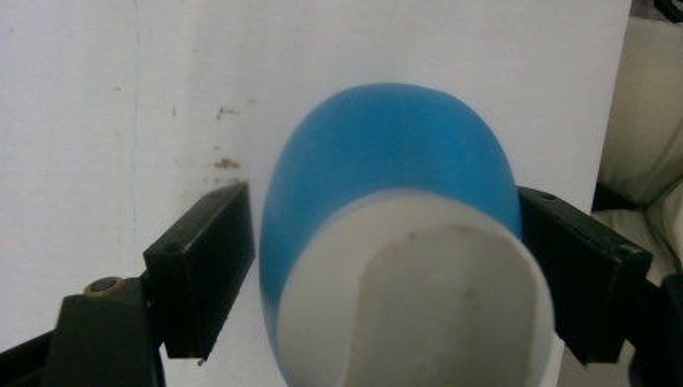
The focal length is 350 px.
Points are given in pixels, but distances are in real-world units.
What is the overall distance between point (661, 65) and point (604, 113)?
0.189 metres

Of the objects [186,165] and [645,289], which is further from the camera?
[186,165]

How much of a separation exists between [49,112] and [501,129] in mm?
292

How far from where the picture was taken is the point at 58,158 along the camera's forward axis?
23.0 cm

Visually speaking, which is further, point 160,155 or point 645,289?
point 160,155

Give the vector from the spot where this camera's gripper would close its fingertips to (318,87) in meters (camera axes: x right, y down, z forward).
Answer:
(-0.024, -0.074, 0.106)

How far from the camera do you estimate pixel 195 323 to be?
0.240 feet

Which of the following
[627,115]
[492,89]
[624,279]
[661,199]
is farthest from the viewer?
[661,199]

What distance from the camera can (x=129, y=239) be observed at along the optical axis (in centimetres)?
23.6

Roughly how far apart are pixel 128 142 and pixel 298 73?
0.121 meters

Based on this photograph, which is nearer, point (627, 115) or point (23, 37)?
point (23, 37)

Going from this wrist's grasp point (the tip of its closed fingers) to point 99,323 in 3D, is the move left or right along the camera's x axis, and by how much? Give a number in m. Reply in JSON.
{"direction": "left", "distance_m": 0.051}

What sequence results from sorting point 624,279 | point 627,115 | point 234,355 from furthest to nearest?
point 627,115, point 234,355, point 624,279

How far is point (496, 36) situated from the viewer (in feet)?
0.698

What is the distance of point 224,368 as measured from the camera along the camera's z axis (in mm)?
245

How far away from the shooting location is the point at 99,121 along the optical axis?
8.90 inches

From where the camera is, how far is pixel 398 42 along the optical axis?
8.46 inches

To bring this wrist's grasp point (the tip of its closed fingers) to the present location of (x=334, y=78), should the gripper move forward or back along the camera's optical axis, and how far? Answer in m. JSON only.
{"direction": "forward", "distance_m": 0.105}

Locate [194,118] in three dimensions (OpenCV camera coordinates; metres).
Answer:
(-0.095, -0.048, 0.224)

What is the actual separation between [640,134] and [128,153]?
1.499 feet

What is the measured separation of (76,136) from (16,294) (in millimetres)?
121

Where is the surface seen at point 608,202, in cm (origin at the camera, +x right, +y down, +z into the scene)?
(32.9, 1.0, 42.8)

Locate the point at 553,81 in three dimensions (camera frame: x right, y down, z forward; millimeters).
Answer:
(131, -70, 216)

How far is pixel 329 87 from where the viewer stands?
219 mm

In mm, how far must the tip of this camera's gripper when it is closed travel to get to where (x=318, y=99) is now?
129

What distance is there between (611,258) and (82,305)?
0.099 metres

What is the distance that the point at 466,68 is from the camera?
0.708ft
